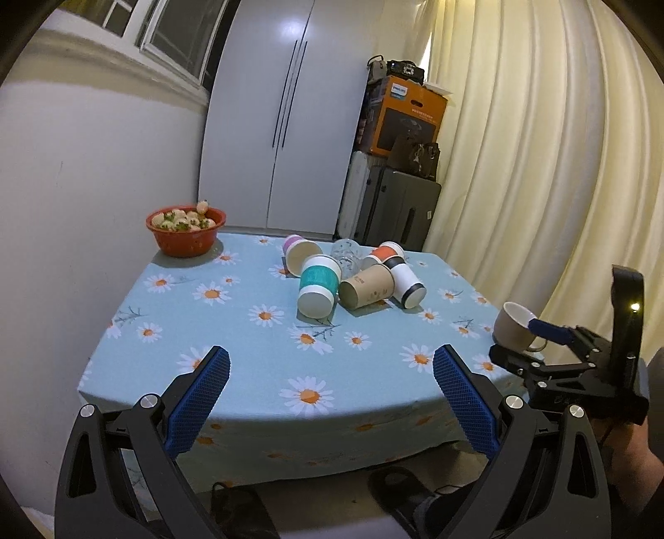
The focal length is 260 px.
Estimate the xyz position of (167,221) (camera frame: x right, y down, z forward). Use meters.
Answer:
(-0.328, -0.111, 0.423)

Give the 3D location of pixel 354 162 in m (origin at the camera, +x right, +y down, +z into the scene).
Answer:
(0.143, -0.791, 1.644)

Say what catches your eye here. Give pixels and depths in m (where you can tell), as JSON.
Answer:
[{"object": "blue daisy tablecloth", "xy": [249, 332], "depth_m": 0.342}, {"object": "brown paper cup", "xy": [367, 286], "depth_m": 0.428}, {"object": "teal-banded cup", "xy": [318, 287], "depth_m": 0.381}, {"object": "orange cup", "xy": [384, 253], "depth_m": 0.558}, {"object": "beige mug", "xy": [513, 328], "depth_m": 0.384}, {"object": "clear glass", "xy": [347, 251]}]

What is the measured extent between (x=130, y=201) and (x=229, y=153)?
3.068 feet

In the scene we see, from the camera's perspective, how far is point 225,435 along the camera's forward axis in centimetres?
23.1

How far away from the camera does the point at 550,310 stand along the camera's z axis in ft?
2.417

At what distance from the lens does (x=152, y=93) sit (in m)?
0.575

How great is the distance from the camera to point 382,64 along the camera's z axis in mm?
1193

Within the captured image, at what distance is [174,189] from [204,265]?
0.975m

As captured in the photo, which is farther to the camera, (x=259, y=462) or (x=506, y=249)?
(x=506, y=249)

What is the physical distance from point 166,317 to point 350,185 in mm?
1598

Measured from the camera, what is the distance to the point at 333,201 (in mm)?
1789

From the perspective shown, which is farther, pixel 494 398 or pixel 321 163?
pixel 321 163

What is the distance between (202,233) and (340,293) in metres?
0.290

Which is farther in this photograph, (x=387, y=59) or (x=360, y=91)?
(x=360, y=91)

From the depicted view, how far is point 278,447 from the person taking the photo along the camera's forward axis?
0.878 feet

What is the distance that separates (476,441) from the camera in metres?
0.065

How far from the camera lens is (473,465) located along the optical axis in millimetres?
549
